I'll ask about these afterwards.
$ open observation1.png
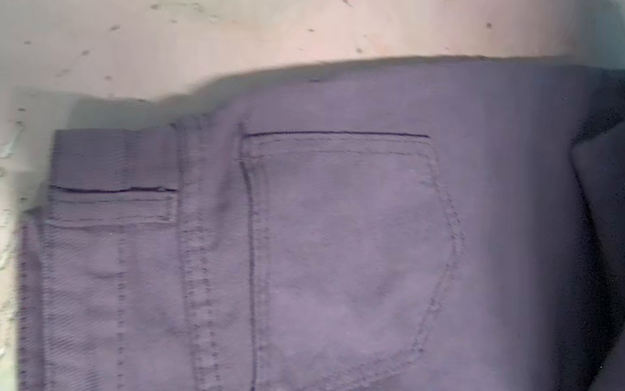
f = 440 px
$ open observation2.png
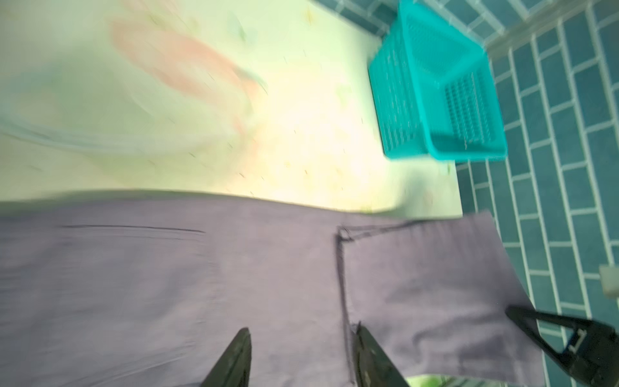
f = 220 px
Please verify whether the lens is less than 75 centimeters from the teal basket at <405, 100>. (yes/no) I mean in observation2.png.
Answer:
Yes.
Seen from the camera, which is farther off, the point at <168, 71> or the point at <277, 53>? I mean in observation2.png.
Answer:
point at <277, 53>
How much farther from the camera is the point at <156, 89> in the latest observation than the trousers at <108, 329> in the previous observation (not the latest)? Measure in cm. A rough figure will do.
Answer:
8
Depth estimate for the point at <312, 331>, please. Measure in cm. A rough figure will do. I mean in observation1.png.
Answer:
21
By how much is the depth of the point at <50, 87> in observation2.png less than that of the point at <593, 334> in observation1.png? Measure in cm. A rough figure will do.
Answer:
10
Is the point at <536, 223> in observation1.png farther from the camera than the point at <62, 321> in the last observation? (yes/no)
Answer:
Yes.
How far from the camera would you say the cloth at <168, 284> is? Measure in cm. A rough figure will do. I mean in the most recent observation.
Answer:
23
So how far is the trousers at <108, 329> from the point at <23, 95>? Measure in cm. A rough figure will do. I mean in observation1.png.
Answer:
10
